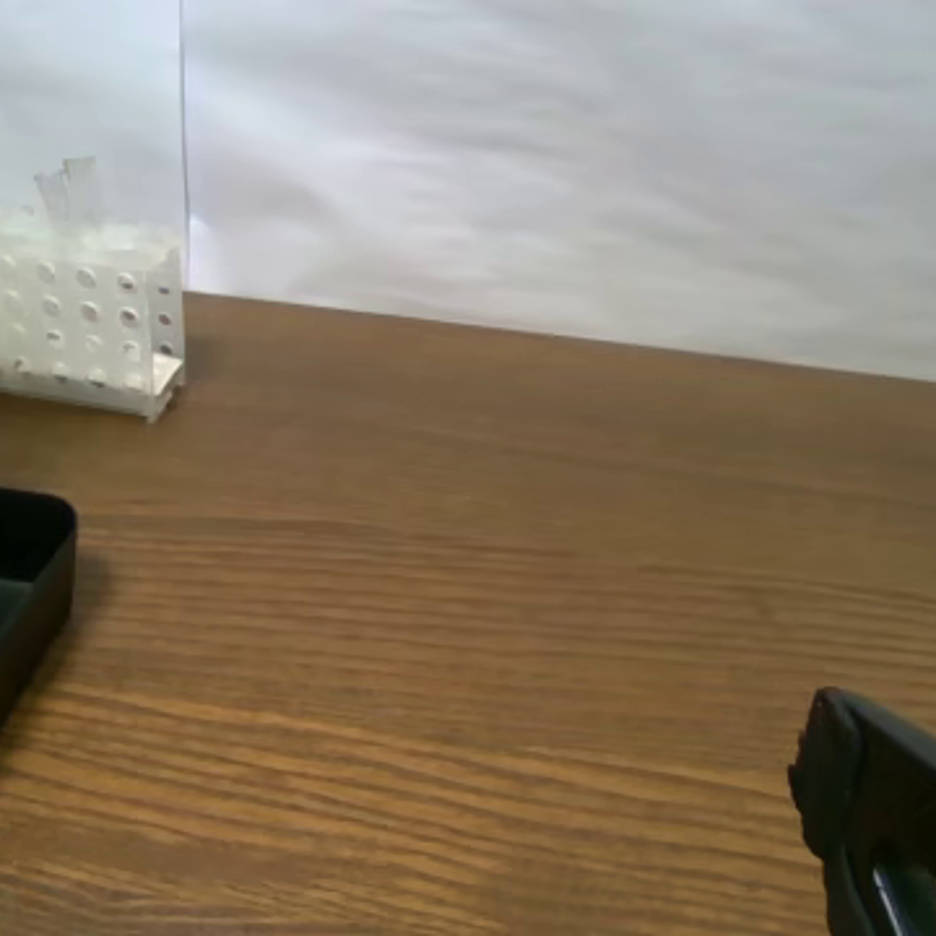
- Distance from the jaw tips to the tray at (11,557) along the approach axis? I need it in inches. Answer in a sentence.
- The tray at (11,557) lies ahead of the gripper tips, along the gripper axis, by 8.7 in.
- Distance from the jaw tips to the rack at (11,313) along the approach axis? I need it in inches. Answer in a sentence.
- The rack at (11,313) lies ahead of the gripper tips, along the gripper axis, by 14.9 in.
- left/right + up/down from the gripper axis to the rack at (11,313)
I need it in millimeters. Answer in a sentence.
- To line the gripper up with the rack at (11,313) in its own frame, it should move 213 mm to the left and 70 mm down.
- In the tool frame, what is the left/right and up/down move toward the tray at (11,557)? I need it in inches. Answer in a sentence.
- The sideways and vertical offset from the gripper's axis to the tray at (11,557) is 6.3 in to the left and 4.9 in down.
